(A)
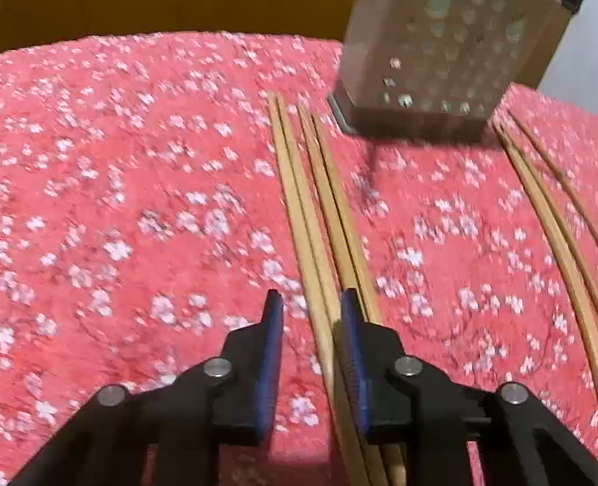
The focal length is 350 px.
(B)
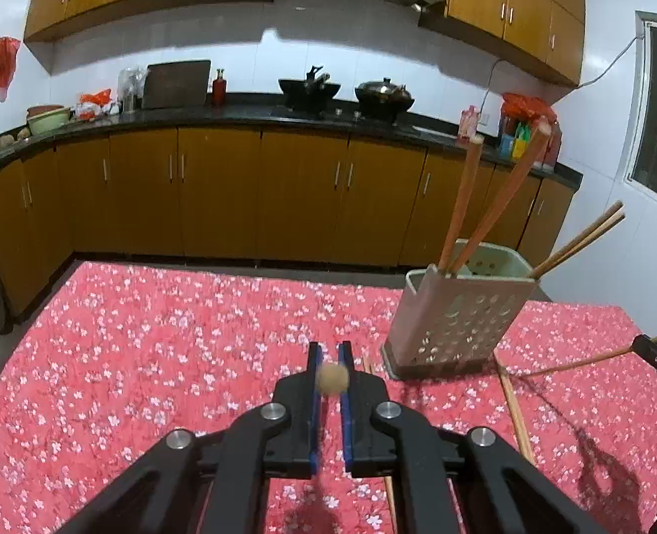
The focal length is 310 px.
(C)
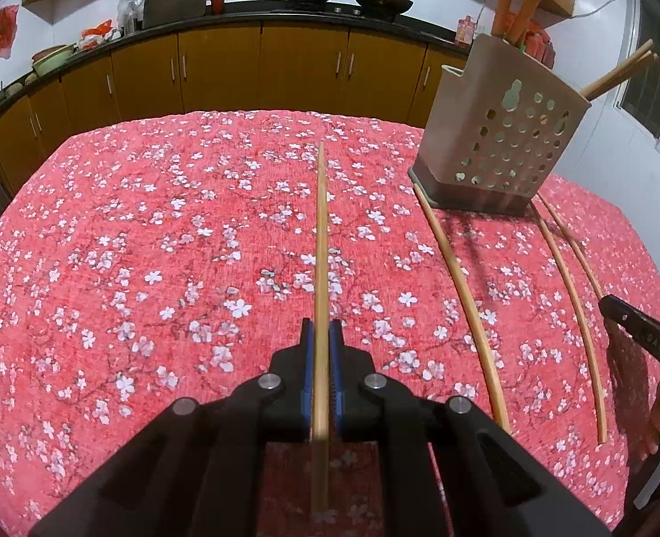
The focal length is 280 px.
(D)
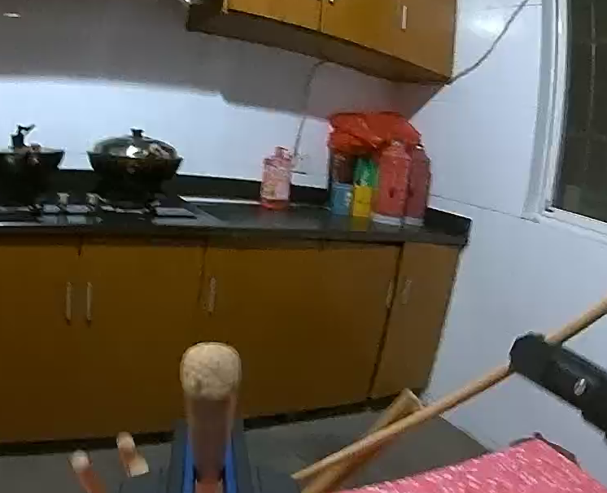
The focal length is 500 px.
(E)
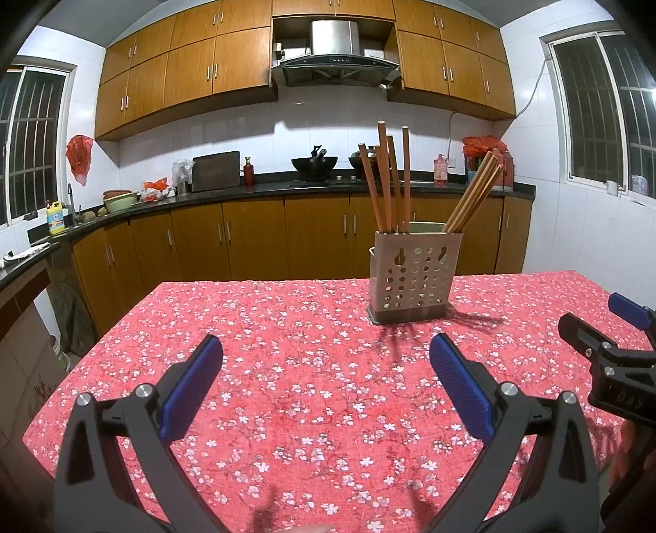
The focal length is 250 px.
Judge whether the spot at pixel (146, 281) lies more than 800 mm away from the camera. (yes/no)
Yes
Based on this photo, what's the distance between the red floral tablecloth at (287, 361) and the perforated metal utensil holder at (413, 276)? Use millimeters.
Approximately 210 mm
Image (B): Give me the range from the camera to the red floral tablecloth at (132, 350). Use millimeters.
Approximately 282 mm
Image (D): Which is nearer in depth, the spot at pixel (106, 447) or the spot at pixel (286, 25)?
The spot at pixel (106, 447)
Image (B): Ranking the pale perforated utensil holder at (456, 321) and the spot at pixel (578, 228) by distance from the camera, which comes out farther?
The spot at pixel (578, 228)
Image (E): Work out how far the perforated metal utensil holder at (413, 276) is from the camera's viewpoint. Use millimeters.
Approximately 349 mm
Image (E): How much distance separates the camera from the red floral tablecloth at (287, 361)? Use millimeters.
Approximately 302 mm
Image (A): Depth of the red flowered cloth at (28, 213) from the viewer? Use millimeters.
Approximately 152 mm
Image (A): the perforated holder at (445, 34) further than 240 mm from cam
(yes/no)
No
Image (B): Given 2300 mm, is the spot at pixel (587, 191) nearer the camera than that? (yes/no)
Yes
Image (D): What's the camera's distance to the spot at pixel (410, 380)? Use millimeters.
Approximately 2166 mm
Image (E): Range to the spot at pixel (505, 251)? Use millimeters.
Approximately 1634 mm
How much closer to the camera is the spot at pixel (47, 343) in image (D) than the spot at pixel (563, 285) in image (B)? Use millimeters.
345 mm
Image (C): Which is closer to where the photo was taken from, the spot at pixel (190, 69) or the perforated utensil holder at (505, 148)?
The perforated utensil holder at (505, 148)
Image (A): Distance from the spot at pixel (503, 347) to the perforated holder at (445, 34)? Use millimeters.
Approximately 182 mm
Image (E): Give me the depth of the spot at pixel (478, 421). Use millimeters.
Approximately 62 mm
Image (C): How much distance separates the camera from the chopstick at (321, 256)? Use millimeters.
Approximately 149 mm
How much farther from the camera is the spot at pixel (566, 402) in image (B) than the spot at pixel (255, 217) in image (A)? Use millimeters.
111 mm
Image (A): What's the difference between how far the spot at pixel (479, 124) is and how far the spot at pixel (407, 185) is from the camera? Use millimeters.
Approximately 35 mm
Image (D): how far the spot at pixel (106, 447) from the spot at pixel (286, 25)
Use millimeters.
Approximately 1631 mm
